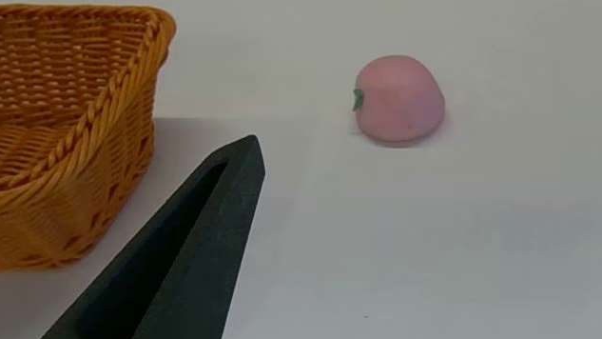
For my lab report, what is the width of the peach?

0.063 metres

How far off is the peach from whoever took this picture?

0.425 metres

